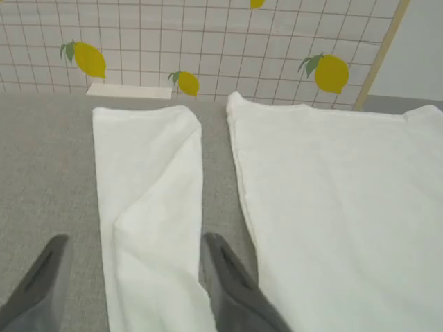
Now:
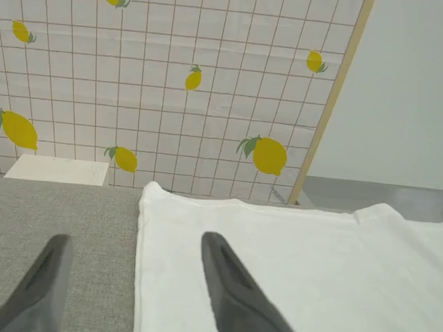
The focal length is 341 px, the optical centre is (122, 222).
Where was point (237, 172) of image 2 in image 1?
[297, 92]
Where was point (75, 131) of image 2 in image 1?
[140, 58]
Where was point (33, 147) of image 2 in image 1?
[102, 76]
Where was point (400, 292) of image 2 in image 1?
[425, 167]
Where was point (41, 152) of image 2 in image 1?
[110, 81]
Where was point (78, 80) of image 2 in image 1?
[145, 6]
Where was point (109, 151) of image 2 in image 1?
[173, 76]
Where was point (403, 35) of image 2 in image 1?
out of view
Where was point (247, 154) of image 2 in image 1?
[308, 73]
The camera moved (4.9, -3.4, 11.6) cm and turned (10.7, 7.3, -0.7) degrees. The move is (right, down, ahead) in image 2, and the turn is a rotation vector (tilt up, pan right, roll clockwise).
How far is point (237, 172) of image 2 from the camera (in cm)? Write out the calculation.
Same point in image 1: (297, 92)
Lens distortion: small
Without the rotation = (297, 92) rotated by (-10.7, -7.3, 0.7) degrees = (239, 167)
Disparity in y = 167 - 172 = -5 px, too small to triangulate
Depth ≈ 83.5 cm
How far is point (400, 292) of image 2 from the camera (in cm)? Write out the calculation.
Same point in image 1: (425, 167)
Lens distortion: too large to triangulate
Depth ≈ 22.3 cm
